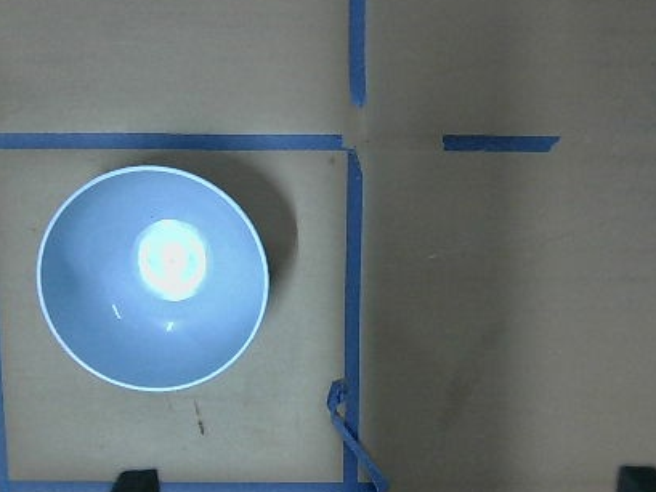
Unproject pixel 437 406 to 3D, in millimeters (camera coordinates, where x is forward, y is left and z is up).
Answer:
(509, -74, -109)

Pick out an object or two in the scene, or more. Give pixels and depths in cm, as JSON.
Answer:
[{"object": "light blue bowl", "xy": [151, 279], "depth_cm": 49.3}]

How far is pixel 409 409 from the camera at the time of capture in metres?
0.510

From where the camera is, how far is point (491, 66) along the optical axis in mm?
459

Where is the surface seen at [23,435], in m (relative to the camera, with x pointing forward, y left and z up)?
(0.519, 0.209, -0.129)

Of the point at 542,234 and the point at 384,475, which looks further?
the point at 384,475

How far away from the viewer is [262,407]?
51.3cm

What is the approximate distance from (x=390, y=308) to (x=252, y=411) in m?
0.118

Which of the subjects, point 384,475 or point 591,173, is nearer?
point 591,173

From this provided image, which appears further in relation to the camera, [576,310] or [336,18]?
[576,310]

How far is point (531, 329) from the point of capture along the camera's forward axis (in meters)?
0.496

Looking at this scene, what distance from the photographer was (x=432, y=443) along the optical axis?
20.29 inches

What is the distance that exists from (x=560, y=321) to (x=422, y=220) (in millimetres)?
115

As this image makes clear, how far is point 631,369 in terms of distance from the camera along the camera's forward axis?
1.646 feet

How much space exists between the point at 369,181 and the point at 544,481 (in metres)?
0.242

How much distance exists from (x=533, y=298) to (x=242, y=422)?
21.3 cm

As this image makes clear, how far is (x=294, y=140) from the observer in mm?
472

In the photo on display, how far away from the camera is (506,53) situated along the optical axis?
457mm
